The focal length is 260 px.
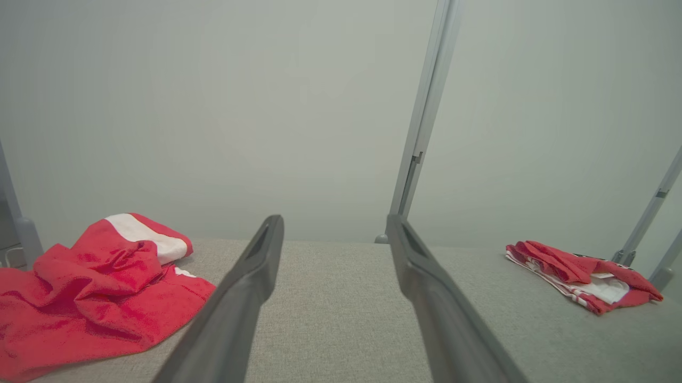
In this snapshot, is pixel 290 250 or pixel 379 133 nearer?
pixel 290 250

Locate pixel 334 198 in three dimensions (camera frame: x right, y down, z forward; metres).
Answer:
(-0.019, -0.015, 0.731)

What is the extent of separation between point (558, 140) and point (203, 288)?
995mm

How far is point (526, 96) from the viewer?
71.2cm

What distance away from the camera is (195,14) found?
51.9 cm

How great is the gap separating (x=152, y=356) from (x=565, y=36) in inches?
41.55

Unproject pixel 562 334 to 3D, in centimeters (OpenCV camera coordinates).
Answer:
(27.2, 16.2, 31.1)

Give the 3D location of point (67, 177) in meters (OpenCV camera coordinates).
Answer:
(-0.655, -0.062, 0.596)

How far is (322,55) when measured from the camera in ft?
1.94

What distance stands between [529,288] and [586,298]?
2.93 inches

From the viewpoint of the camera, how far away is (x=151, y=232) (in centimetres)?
38.2

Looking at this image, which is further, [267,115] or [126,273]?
[267,115]

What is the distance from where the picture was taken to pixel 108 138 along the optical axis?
579 mm

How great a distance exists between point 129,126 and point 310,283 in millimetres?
572

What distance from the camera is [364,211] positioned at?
2.508ft

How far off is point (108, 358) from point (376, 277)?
0.988 feet

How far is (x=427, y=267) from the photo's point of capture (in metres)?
0.08

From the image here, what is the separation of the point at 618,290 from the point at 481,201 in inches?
17.42

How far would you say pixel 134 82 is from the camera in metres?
0.55

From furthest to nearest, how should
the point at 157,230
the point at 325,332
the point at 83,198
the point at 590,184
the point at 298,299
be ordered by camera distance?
the point at 590,184 > the point at 83,198 > the point at 157,230 > the point at 298,299 > the point at 325,332

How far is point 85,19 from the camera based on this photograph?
48.6cm

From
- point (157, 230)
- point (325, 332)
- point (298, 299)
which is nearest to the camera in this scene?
point (325, 332)
